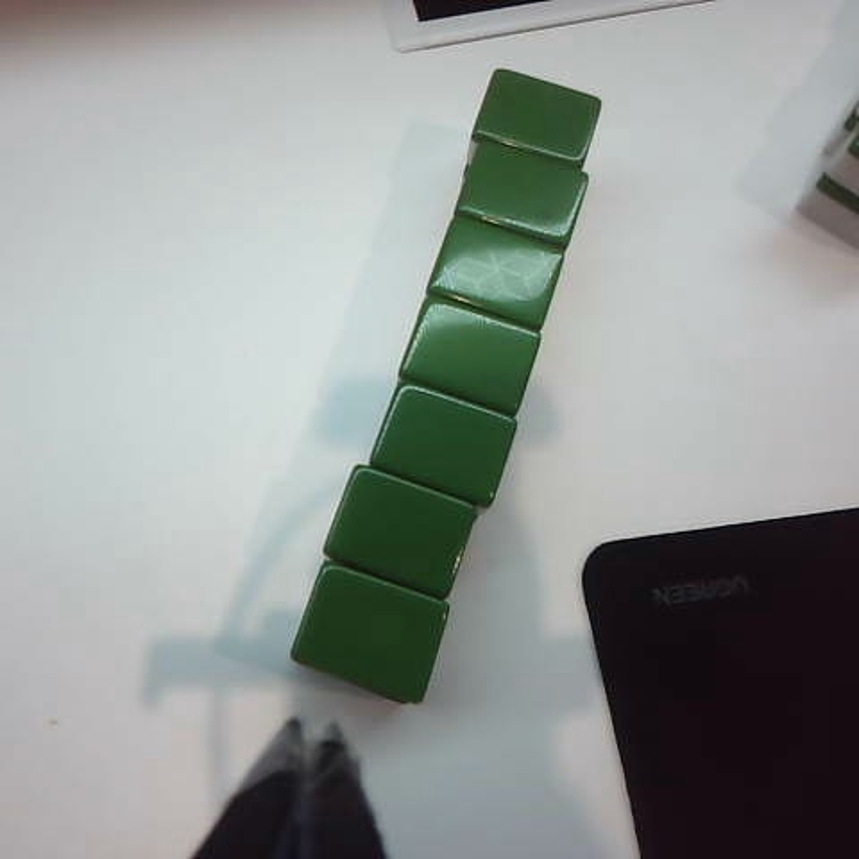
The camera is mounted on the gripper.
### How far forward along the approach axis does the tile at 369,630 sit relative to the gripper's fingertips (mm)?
Approximately 129 millimeters.

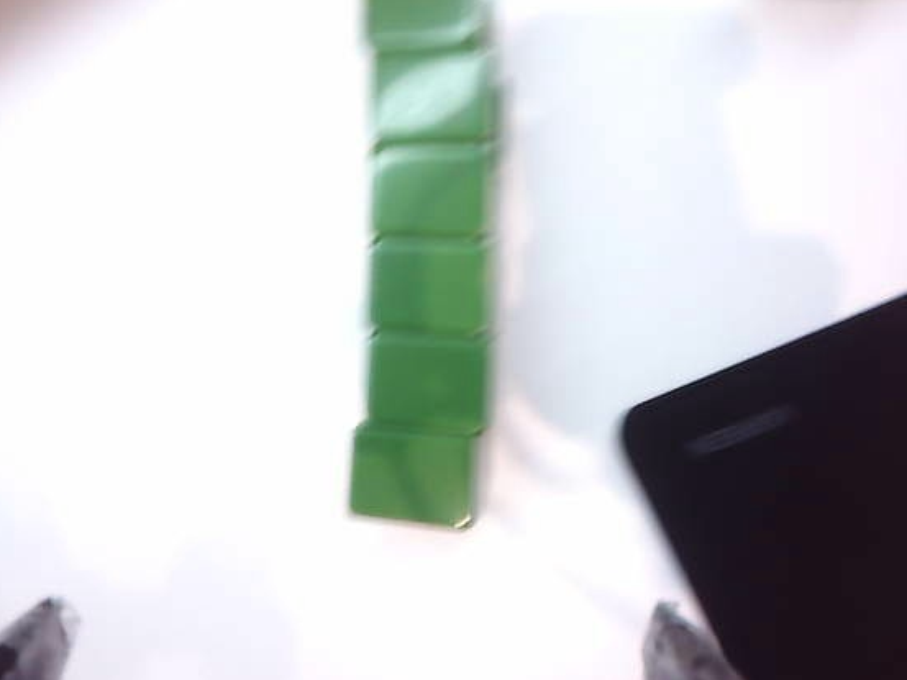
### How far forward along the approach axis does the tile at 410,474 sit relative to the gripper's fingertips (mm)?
Approximately 131 millimeters.

